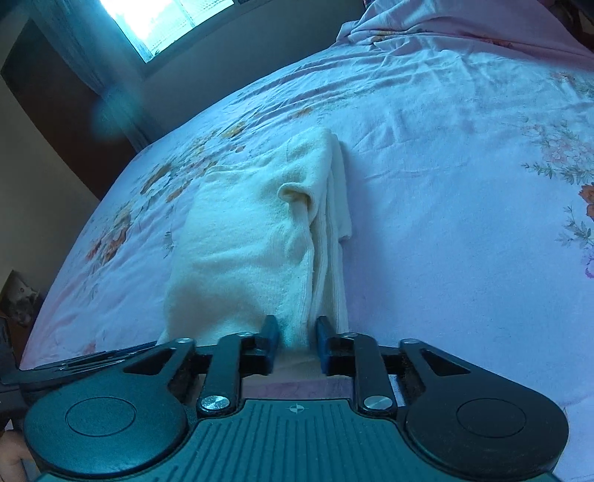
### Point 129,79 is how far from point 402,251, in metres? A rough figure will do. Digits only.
2.25

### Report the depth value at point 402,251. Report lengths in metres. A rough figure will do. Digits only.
0.19

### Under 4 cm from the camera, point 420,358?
no

